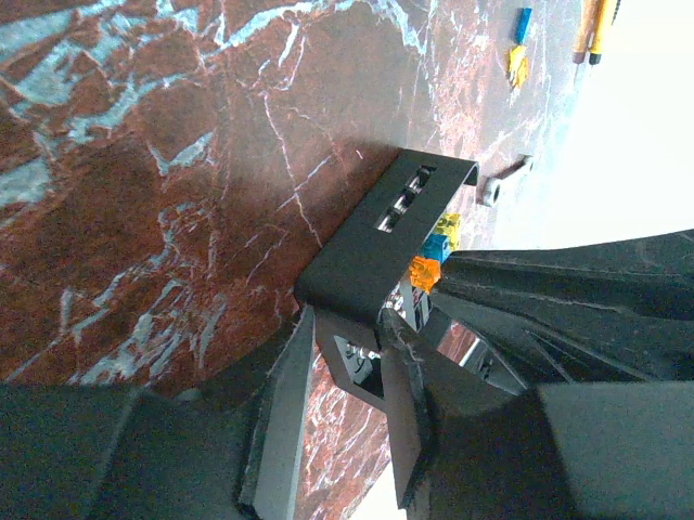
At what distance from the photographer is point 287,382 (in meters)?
0.092

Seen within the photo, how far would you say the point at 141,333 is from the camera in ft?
0.326

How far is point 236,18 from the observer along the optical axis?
9.5 centimetres

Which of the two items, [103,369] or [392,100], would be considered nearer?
[103,369]

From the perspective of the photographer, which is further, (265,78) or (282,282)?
(282,282)

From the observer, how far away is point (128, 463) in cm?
3.3

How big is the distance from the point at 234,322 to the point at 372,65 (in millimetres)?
97

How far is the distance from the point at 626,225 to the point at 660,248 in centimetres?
65.9

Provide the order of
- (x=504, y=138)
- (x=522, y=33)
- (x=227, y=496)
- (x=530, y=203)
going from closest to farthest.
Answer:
(x=227, y=496)
(x=522, y=33)
(x=504, y=138)
(x=530, y=203)

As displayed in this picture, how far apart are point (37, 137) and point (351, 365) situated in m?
0.137

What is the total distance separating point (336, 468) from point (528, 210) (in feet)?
1.330

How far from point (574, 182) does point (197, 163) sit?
2.341ft

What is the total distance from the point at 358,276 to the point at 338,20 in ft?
0.255

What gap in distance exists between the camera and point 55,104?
0.071 m

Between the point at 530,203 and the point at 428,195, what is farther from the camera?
the point at 530,203

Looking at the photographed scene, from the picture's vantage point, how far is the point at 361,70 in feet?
0.463

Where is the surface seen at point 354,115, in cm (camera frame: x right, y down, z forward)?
(0.2, -5.0, 14.5)

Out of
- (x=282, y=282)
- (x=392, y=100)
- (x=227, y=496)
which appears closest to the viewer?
(x=227, y=496)

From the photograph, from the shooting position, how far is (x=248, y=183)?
11.4 centimetres

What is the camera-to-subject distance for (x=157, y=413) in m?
0.037

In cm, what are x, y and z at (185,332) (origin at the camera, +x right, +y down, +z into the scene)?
(-4.3, 1.9, 11.1)

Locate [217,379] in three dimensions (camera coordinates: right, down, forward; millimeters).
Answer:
(-25, 23, 81)

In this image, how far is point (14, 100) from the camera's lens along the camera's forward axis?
0.216ft
